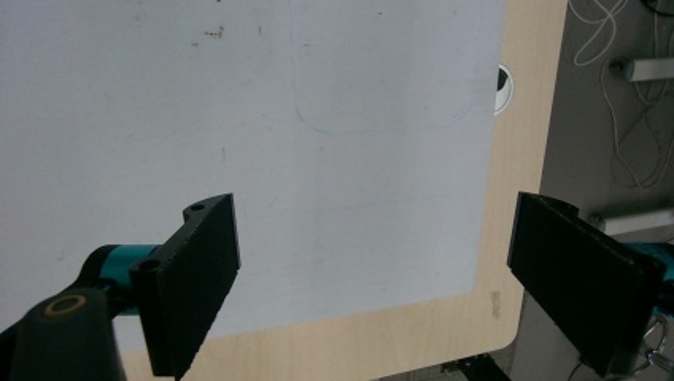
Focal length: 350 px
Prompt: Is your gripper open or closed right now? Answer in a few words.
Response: It is open.

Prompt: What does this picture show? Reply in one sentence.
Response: Two black gripper fingers are seen above a light wooden table mostly covered by a pale, slightly marked sheet, with white cables and power strips on the grey floor to the right.

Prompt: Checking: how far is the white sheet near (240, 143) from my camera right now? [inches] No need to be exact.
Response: Around 12 inches.

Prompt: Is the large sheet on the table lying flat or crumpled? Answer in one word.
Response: Flat

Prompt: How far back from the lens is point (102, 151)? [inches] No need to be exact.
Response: Around 11 inches.

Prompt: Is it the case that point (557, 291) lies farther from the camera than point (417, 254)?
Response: No.

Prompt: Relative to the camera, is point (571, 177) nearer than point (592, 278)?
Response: No.

